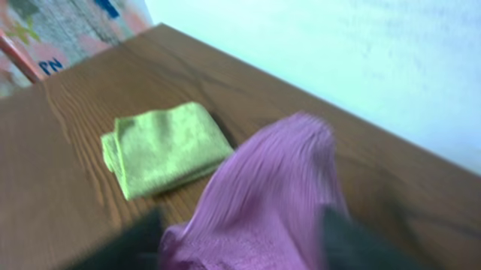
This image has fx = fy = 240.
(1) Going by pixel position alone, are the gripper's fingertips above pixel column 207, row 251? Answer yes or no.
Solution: Yes
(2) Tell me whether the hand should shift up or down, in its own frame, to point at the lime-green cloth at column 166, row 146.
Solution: down
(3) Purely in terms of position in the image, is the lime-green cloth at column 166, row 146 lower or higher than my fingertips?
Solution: Higher
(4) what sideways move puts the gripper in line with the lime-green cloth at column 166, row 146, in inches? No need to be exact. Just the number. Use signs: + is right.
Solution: -4
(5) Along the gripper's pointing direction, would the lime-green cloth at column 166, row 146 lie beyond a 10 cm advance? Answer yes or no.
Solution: Yes
